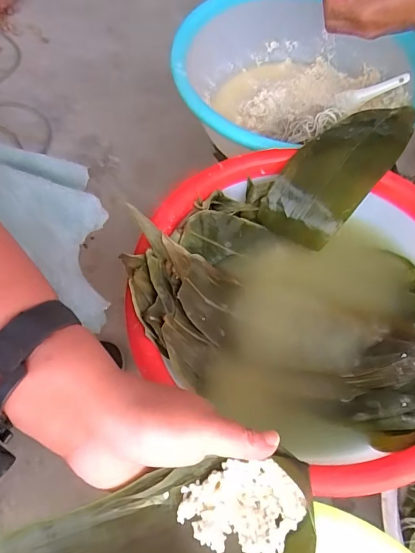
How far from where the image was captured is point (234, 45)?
70.2 centimetres

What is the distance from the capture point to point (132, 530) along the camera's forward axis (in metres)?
0.276

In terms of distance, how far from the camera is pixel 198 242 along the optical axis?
485 mm

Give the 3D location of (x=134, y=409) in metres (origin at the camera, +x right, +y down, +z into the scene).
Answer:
(-0.041, 0.076, 0.243)

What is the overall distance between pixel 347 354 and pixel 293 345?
5.7 cm

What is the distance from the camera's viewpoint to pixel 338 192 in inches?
19.23

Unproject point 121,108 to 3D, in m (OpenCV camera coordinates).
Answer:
(-0.210, -0.412, 1.049)

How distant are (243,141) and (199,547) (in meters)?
0.432

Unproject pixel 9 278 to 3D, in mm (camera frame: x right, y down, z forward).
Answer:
(-120, 1, 260)

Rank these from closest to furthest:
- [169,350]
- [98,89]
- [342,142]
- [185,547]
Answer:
[185,547] → [169,350] → [342,142] → [98,89]

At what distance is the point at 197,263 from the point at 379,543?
29.7 centimetres

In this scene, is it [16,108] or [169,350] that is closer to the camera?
[169,350]

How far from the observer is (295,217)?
1.639 feet

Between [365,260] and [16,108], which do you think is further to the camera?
[16,108]

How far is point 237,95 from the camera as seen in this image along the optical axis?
26.92 inches

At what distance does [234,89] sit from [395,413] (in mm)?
560

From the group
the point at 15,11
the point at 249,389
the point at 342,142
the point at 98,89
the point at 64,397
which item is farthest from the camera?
the point at 15,11

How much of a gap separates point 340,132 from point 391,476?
38.2cm

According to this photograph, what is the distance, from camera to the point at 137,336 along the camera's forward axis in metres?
0.397

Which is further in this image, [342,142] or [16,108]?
[16,108]

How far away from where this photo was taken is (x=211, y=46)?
691 mm

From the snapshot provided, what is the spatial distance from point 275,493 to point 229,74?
67.5 cm

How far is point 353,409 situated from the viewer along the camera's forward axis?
421 mm
